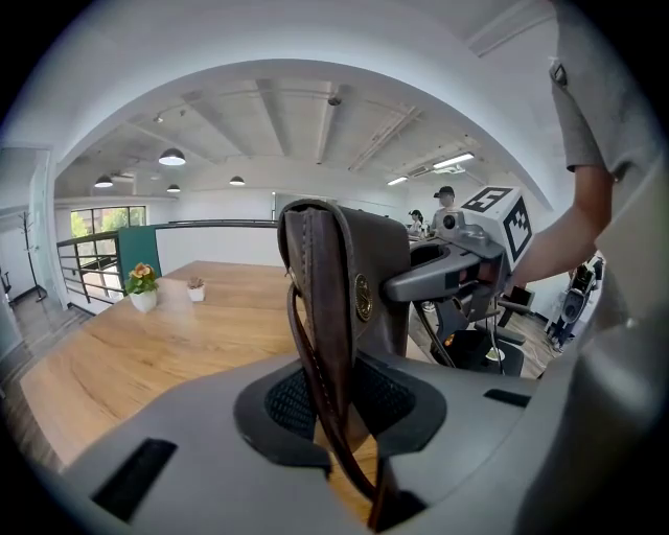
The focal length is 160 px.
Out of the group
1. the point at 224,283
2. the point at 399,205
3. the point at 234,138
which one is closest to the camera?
the point at 224,283

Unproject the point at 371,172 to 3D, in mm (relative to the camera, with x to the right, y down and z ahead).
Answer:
(1383, -3466, 5242)

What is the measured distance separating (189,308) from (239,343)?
0.794 feet

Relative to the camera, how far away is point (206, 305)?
414mm

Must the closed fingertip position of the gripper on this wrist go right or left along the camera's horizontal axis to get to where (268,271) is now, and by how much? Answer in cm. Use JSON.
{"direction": "left", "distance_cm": 35.6}

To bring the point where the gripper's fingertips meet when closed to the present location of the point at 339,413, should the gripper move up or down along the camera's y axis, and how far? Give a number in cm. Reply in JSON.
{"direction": "down", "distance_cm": 4.4}

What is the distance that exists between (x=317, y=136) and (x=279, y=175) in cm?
191.9

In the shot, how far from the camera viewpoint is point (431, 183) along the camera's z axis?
4.477 m

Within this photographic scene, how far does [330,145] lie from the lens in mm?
4098

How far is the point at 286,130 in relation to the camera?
11.201 feet

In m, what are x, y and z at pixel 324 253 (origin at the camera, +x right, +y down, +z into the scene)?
(-0.005, -0.007, 0.087)

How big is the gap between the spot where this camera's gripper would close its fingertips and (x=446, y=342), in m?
1.067

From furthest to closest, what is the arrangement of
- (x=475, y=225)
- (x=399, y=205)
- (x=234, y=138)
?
(x=399, y=205), (x=234, y=138), (x=475, y=225)

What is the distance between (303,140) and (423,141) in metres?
3.386

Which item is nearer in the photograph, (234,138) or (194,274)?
(194,274)

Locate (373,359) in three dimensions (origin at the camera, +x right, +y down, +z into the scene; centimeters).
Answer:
(2.3, 5.4, 8.2)

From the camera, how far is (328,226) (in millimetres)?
88

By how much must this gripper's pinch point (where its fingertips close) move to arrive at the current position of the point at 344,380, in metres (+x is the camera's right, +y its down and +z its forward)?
(-0.001, 0.019, -0.023)

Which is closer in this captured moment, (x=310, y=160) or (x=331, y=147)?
(x=331, y=147)

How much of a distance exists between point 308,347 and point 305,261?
0.170ft

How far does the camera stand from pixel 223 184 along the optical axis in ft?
15.279

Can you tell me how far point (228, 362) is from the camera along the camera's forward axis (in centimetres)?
25.2

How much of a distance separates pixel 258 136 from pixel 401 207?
5565mm

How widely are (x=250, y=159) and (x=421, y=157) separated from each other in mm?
5572

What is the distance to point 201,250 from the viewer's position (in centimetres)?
79.9

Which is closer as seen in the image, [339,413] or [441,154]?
[339,413]

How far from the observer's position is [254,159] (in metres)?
4.575
